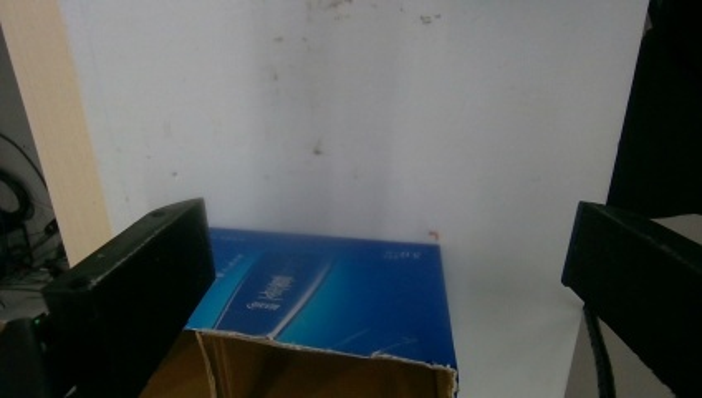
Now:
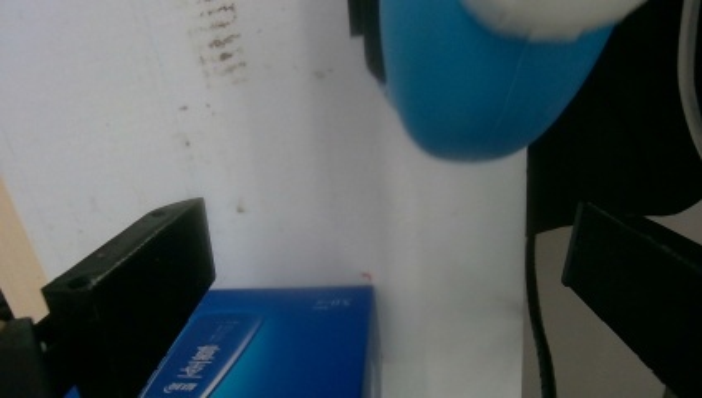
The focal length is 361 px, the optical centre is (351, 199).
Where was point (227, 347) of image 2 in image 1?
[302, 279]
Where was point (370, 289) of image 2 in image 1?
[436, 248]
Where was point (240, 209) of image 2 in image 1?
[318, 151]
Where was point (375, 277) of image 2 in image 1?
[442, 237]
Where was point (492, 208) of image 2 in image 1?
[577, 178]
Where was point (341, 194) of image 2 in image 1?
[425, 147]
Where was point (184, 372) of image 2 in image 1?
[264, 294]
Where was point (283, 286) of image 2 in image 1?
[347, 236]
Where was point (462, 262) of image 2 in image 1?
[535, 231]
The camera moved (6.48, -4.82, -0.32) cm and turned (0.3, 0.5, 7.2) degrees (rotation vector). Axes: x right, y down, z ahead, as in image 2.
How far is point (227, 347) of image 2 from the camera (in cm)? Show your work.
In image 1: (302, 279)
Lens distortion: small
With the camera's turn undone = (302, 279) rotated by (-0.3, -0.5, -7.2) degrees = (309, 287)
Disparity in x = 309 - 227 = 82 px
Pixels from centre = 309 - 351 = -42 px
Depth = (focal length * move right - pixels from centre * move ahead) / disparity = (361 * 6.48 - (-42) * (-0.32)) / 82 = (2339.28 - 13.44) / 82 = 2325.84 / 82 = 28.4 cm
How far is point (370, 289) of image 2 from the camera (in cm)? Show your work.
In image 1: (436, 248)
Lens distortion: small
With the camera's turn undone = (436, 248) rotated by (-0.3, -0.5, -7.2) degrees = (438, 239)
Disparity in x = 438 - 370 = 68 px
Pixels from centre = 438 - 351 = 87 px
Depth = (focal length * move right - pixels from centre * move ahead) / disparity = (361 * 6.48 - 87 * (-0.32)) / 68 = (2339.28 - (-27.84)) / 68 = 2367.12 / 68 = 34.8 cm
